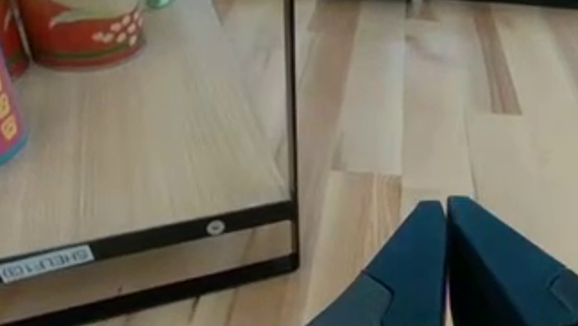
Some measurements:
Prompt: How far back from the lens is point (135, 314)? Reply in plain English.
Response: Maybe 282 mm.

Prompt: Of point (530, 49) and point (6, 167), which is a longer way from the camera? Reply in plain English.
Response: Point (530, 49).

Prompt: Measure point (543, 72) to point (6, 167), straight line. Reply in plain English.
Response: The distance is about 376 mm.

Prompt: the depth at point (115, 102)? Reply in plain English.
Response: 337 mm.

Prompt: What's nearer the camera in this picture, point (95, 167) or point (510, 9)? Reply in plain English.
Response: That would be point (95, 167).

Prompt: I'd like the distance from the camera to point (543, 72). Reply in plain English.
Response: It's 445 mm away.

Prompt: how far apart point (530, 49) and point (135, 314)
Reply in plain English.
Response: The distance is about 379 mm.

